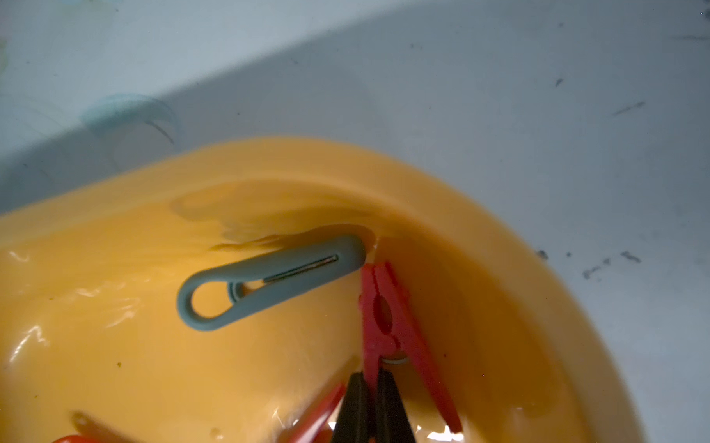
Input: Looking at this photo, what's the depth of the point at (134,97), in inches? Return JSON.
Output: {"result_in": 5.2}
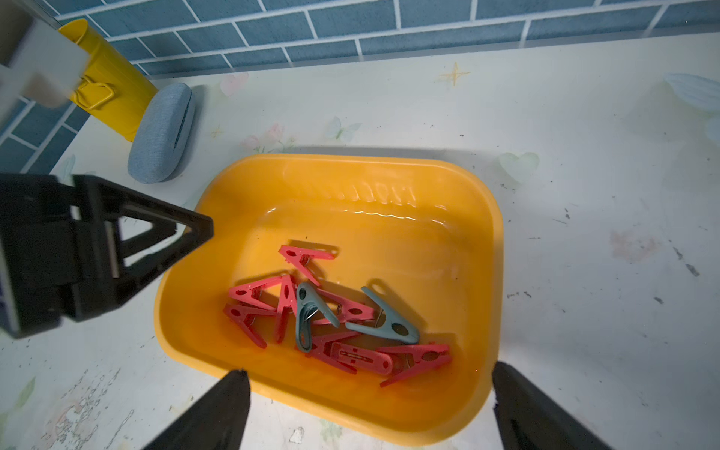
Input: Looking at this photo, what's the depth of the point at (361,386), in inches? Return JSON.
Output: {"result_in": 7.4}
